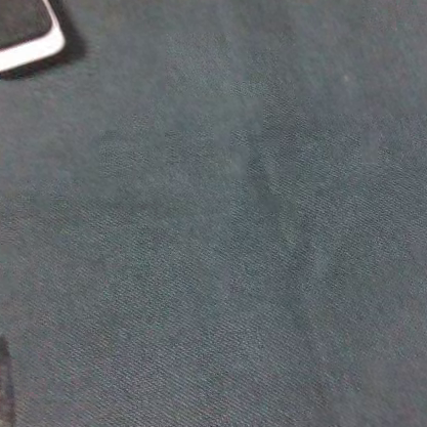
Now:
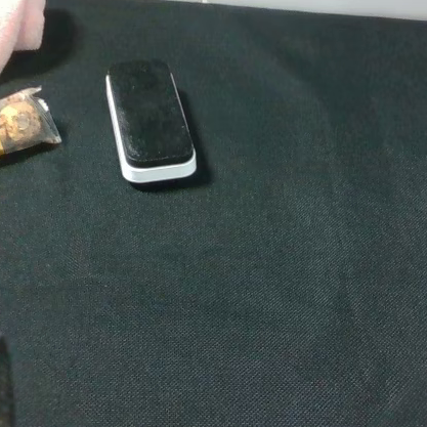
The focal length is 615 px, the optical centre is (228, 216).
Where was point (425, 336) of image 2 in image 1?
[344, 186]
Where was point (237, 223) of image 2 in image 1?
[125, 99]
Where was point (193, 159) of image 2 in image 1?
[55, 29]
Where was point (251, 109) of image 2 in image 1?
out of view
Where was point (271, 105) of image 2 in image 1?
out of view
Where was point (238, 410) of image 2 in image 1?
[164, 307]
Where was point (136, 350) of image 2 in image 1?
[41, 268]
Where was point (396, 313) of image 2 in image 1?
[312, 168]
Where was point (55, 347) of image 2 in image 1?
out of view
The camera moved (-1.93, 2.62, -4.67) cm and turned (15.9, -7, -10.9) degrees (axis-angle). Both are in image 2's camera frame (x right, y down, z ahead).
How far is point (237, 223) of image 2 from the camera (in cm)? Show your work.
In image 1: (125, 99)
Lens distortion: small
Corrected for the turn = (125, 99) rotated by (-15.9, 7, 10.9) degrees = (209, 261)
Disparity in y = 261 - 223 = 38 px
Pixels from centre = 261 - 216 = 45 px
Depth = (focal length * move down - pixels from centre * move ahead) / disparity = (615 * 2.62 - 45 * (-4.67)) / 38 = (1611.3 - (-210.15)) / 38 = 1821.45 / 38 = 47.9 cm
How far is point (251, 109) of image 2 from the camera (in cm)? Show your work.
In image 1: out of view, so can't triangulate
Depth by eye ~ 56.0 cm
